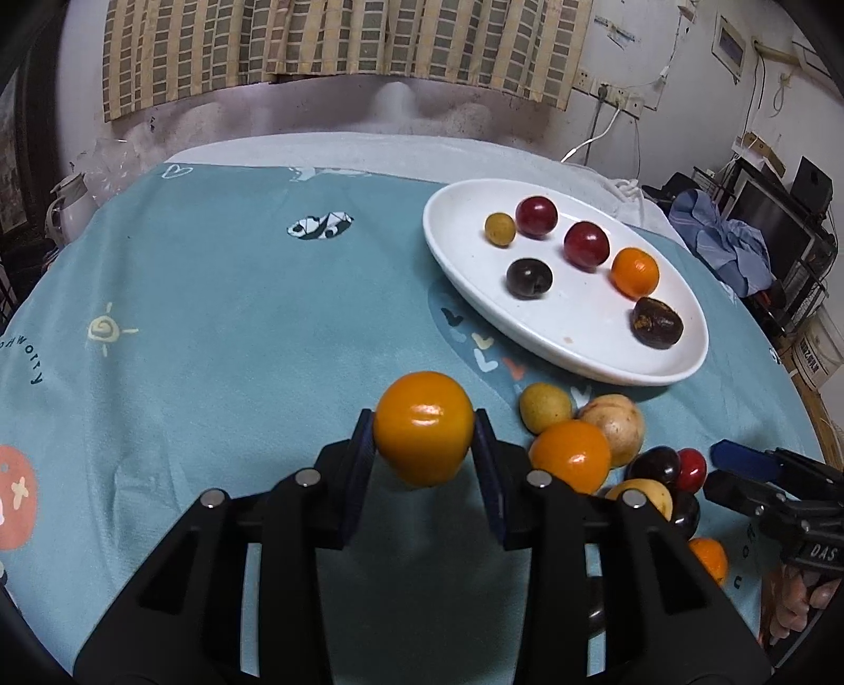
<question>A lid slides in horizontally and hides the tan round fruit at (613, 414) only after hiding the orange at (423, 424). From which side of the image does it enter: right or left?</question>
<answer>left</answer>
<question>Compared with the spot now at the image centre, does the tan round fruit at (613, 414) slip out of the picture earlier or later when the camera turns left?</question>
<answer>earlier</answer>
